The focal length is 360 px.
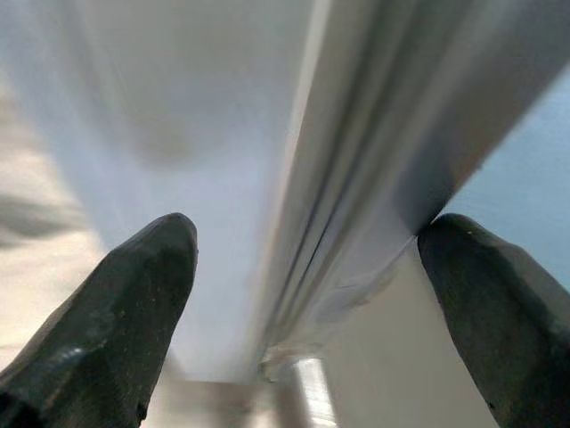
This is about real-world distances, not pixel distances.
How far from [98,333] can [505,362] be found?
72mm

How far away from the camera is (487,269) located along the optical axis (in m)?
0.07

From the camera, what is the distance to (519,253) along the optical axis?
0.313 ft

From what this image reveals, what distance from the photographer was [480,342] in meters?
0.07

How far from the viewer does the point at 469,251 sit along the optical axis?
7.9 centimetres

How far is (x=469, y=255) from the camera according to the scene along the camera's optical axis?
7.9 centimetres

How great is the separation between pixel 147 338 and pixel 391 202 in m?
0.06

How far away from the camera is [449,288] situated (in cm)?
8.5

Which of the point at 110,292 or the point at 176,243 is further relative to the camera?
the point at 176,243

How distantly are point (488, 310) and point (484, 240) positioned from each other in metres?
0.02

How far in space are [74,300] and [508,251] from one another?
0.335ft

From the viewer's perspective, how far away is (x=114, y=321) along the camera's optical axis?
0.203 ft

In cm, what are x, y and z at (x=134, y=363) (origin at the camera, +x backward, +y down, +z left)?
(-6.4, 2.8, 2.7)

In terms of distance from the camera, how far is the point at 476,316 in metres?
0.07

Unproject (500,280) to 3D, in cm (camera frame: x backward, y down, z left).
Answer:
(-7.0, 1.4, -4.2)

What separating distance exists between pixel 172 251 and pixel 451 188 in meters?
0.07

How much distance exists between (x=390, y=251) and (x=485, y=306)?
0.097 feet

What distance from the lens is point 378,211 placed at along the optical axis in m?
0.09

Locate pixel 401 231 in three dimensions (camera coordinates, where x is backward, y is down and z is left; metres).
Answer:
(-0.092, 0.006, -0.030)
